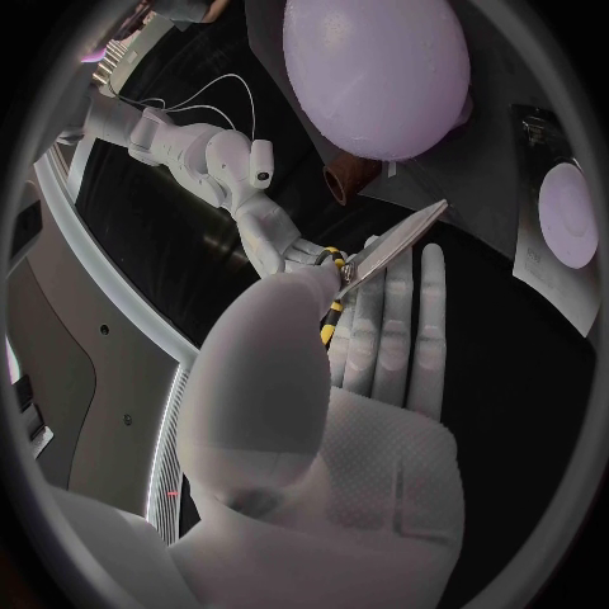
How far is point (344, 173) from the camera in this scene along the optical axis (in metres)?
0.311

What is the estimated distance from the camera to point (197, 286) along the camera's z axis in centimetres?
109.2

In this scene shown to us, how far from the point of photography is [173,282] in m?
1.043
